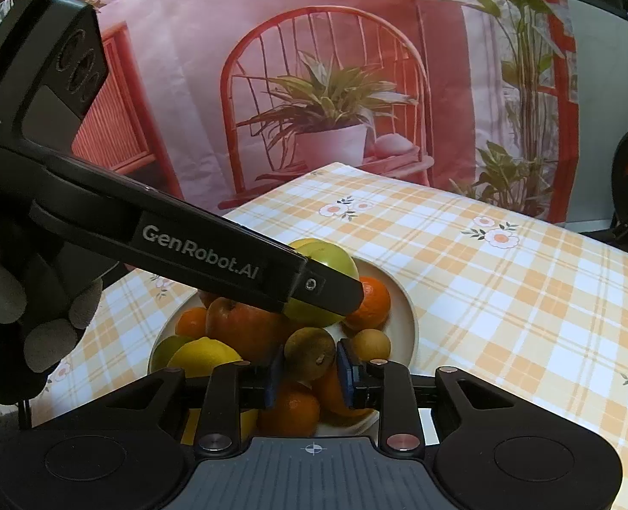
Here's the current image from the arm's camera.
Has point (x=524, y=282) got more than 10 centimetres of space between it and the camera?
=> Yes.
depth from camera for point (x=321, y=38)
[centimetres]
=> About 49.3 centimetres.
Is distance camera to point (x=457, y=224) smaller than 20 centimetres?
=> No.
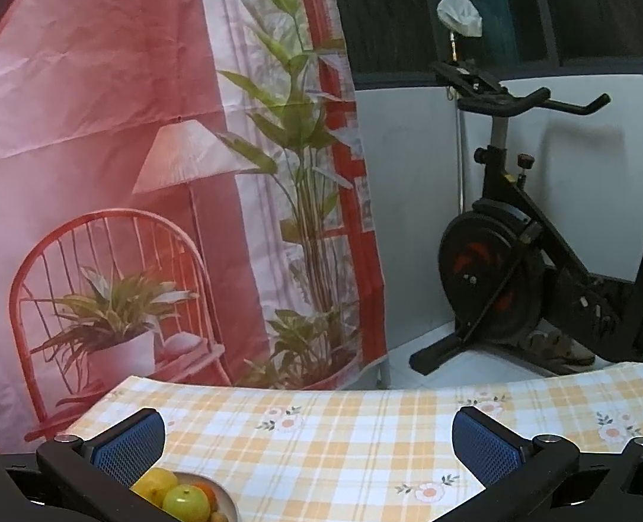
Has point (x=296, y=407) got more than 80 centimetres of space between it and the camera?
=> No.
depth from camera for point (x=373, y=317)
[centimetres]
=> About 123.4 centimetres.
Is distance camera to point (x=77, y=386) smaller than 51 centimetres?
=> No.
